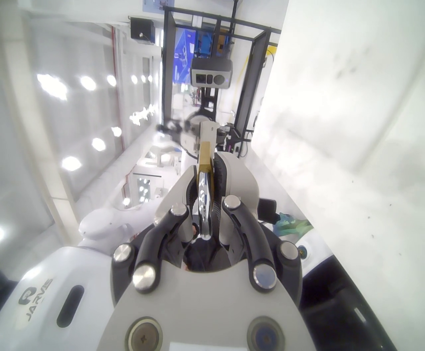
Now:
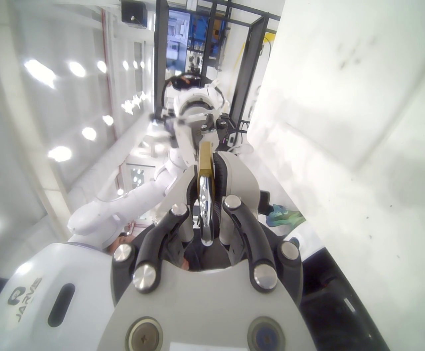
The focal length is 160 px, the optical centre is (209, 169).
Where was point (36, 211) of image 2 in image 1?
[43, 220]
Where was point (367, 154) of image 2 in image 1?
[366, 156]
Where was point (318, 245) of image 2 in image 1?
[326, 253]
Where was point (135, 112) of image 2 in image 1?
[143, 123]
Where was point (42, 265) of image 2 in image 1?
[52, 267]
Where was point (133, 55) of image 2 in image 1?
[141, 69]
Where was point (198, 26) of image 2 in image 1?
[203, 41]
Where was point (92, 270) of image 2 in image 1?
[101, 273]
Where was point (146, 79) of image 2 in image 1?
[154, 92]
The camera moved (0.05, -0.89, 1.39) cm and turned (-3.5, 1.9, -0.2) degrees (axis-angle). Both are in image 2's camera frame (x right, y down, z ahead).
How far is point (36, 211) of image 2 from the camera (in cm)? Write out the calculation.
In image 1: (43, 220)
Lens distortion: too large to triangulate
Depth ≈ 345.2 cm
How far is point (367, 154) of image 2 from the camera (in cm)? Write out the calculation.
In image 1: (366, 156)
Lens distortion: too large to triangulate
Depth ≈ 18.1 cm
